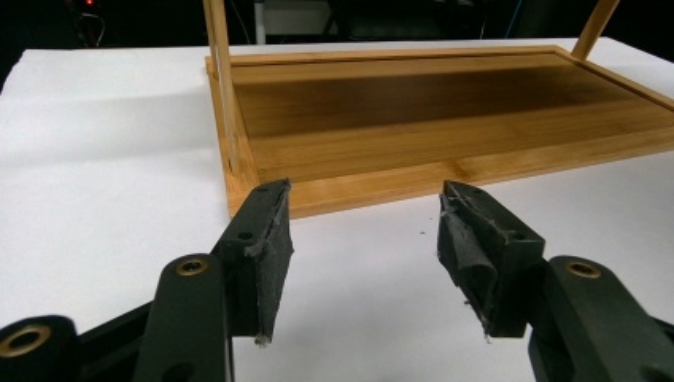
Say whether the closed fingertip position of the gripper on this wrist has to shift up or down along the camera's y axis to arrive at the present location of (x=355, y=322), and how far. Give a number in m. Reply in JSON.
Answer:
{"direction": "down", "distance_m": 0.053}

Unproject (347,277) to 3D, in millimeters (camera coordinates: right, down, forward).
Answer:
(5, 44, 178)

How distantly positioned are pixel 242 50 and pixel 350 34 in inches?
35.80

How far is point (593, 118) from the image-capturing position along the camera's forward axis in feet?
1.083

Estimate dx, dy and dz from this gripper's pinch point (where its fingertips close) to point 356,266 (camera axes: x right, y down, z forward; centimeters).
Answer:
(0.1, 3.2, 7.0)

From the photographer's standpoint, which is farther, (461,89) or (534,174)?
(461,89)

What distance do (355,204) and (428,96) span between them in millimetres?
173

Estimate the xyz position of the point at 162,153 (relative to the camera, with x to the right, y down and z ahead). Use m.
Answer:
(-0.121, -0.026, 0.239)

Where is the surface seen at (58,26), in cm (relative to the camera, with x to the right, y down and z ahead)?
(-93.2, -55.1, 114.4)

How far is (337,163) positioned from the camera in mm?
241

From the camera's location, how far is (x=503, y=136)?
289 millimetres

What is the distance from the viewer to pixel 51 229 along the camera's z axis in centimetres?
18.2

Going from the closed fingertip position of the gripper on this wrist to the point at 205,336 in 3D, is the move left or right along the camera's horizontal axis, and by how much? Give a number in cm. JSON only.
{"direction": "left", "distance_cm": 3.0}

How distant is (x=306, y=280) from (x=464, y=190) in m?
0.103

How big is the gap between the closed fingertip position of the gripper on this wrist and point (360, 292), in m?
0.072

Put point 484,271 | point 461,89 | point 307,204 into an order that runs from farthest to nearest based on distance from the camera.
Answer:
point 461,89, point 307,204, point 484,271

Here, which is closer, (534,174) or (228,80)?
(228,80)

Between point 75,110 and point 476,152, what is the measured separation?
12.41 inches

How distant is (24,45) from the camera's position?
1.138 m

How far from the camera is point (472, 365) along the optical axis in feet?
0.492

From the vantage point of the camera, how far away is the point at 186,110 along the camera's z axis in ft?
0.928

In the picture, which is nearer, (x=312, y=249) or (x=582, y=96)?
(x=312, y=249)

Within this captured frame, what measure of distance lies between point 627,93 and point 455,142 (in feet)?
0.869

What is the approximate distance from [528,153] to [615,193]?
67 mm

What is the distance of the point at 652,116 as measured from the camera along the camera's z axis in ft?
1.127

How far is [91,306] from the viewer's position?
0.154 metres

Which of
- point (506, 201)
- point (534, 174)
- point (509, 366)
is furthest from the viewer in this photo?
point (534, 174)
